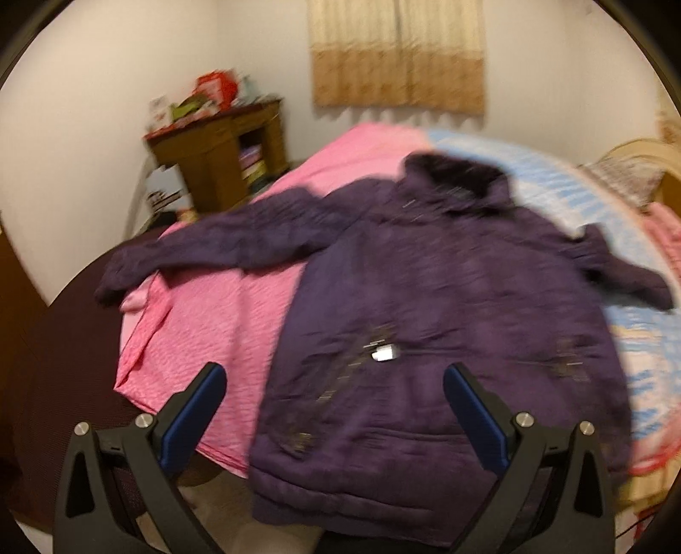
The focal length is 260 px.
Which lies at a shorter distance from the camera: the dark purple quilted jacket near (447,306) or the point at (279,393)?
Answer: the point at (279,393)
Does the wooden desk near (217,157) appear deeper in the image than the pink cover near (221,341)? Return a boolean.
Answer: true
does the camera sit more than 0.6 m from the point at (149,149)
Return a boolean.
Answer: true
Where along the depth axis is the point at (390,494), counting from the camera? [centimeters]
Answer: approximately 14.0 cm
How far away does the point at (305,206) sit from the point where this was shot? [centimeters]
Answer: approximately 35.7 cm
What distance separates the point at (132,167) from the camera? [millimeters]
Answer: approximately 1174 mm
